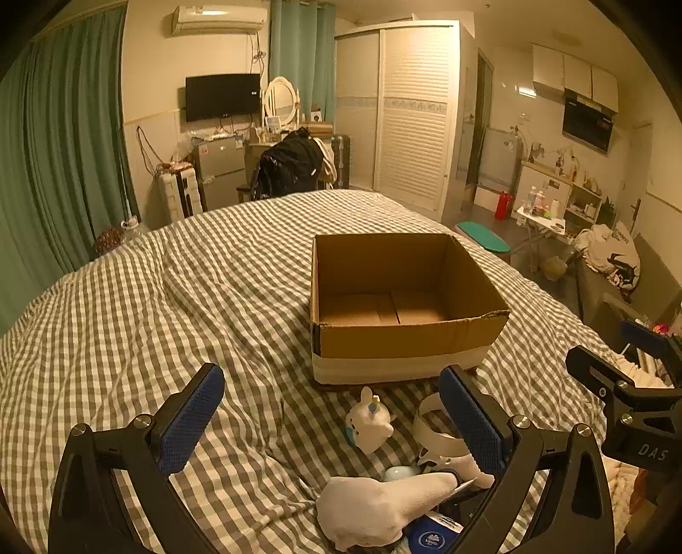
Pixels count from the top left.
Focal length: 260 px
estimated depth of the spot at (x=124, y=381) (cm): 22.6
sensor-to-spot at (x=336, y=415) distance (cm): 27.3
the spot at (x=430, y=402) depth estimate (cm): 27.6
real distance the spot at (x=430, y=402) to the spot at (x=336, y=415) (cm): 11.2
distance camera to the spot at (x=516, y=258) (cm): 190.7
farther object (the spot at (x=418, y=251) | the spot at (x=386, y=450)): spot at (x=418, y=251)
